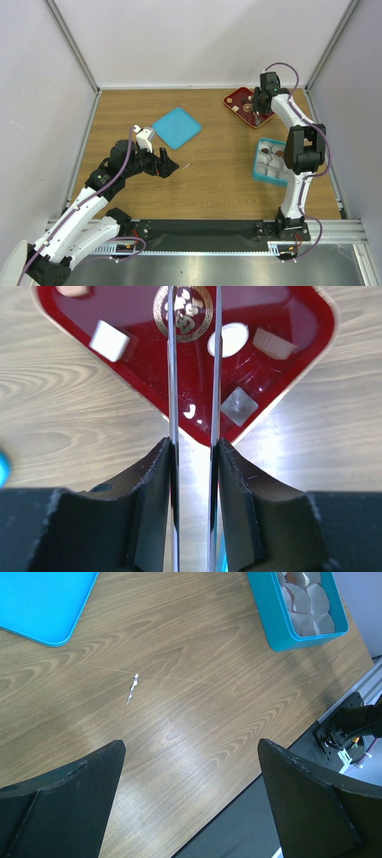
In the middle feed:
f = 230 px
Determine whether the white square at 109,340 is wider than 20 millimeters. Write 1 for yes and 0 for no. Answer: 1
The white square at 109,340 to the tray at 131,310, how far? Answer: Around 38 millimeters, point to point.
